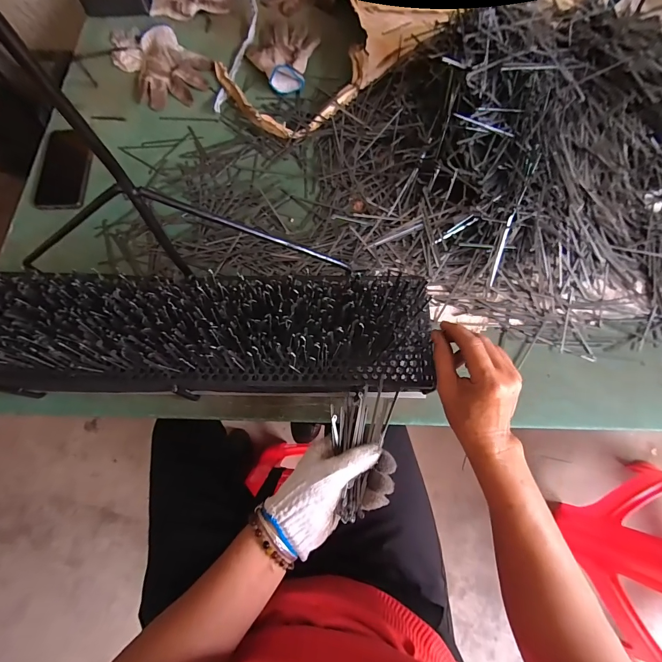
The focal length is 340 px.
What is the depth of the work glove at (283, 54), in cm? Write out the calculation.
Endpoints: (300, 27), (276, 93)
Actual span ≈ 13.8 cm
Span in the image = √((300 − 276)² + (93 − 27)²) = 70 px
Depth = focal length × actual span / span in the image = 340 × 13.8 / 70 = 67.0 cm
